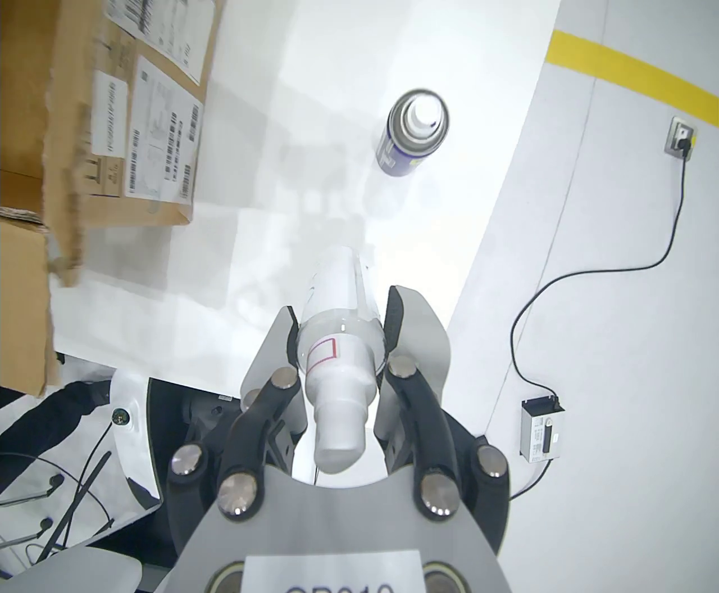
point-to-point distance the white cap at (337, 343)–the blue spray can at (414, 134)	167 mm
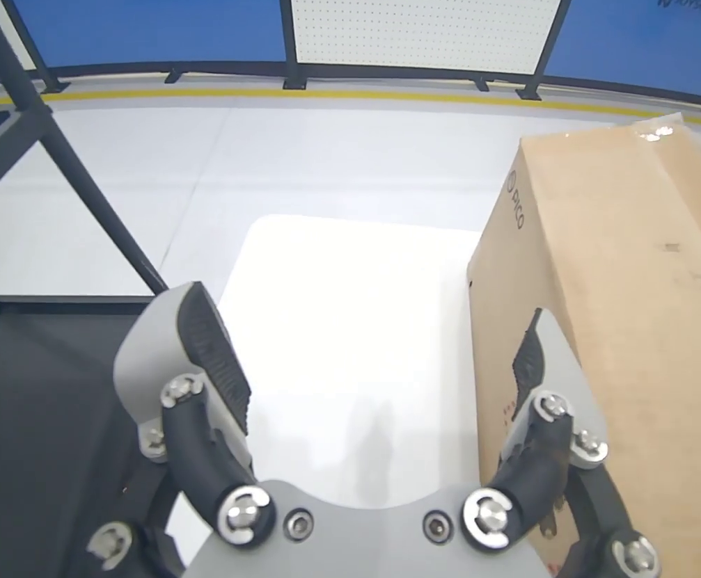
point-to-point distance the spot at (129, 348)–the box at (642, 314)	215 mm
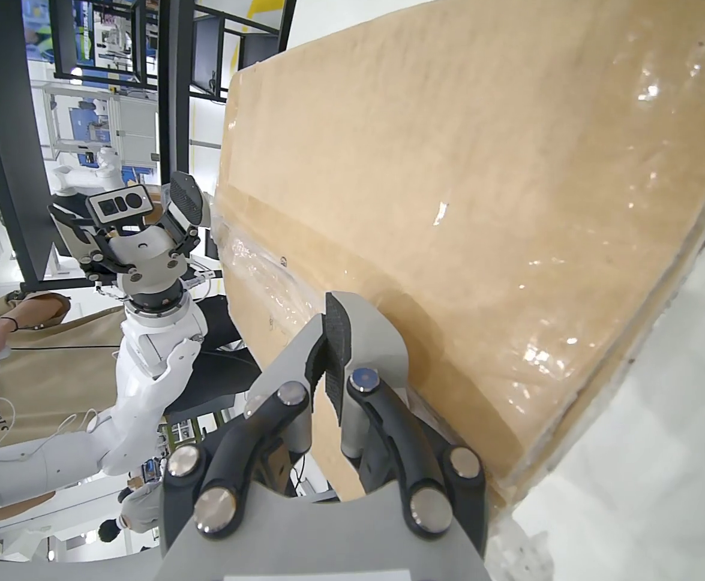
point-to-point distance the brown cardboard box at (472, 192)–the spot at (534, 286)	36 mm
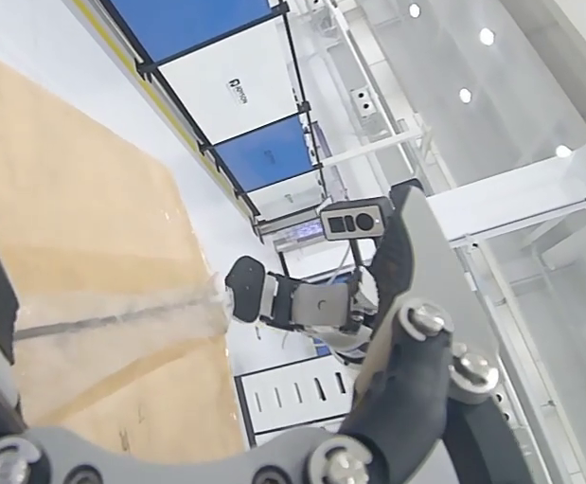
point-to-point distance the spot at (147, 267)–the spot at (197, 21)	2973 mm
